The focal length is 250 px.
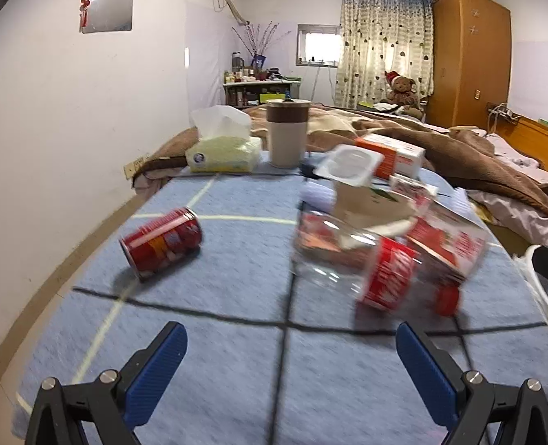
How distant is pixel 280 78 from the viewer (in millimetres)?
2273

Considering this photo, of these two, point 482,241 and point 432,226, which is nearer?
point 482,241

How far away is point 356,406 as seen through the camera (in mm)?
126

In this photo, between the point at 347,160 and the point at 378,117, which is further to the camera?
the point at 378,117

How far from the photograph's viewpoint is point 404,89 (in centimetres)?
211.3

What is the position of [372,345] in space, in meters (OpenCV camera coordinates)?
(0.076, 0.095, 0.167)

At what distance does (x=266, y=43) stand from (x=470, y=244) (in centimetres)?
297.4

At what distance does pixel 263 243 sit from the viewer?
284mm

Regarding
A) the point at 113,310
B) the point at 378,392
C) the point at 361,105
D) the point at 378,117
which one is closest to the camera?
the point at 378,392

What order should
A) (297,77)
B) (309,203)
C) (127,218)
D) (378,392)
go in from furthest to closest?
(297,77) → (127,218) → (309,203) → (378,392)

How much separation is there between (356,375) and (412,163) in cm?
38.6

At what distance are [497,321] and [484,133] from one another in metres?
1.876

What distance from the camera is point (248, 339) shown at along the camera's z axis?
0.179 m

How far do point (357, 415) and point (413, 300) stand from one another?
12.4 centimetres

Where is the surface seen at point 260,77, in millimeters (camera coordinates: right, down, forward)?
(-162, -1547, 2352)

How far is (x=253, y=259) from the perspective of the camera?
0.261m

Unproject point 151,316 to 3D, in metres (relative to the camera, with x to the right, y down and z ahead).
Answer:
(-0.113, 0.081, 0.195)

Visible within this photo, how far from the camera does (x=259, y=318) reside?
0.645 feet

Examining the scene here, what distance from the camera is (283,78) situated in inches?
89.76

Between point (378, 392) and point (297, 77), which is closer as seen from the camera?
point (378, 392)

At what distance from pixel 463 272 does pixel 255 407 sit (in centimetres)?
18.6

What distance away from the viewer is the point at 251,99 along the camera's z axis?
2413mm

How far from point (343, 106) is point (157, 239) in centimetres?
271.3
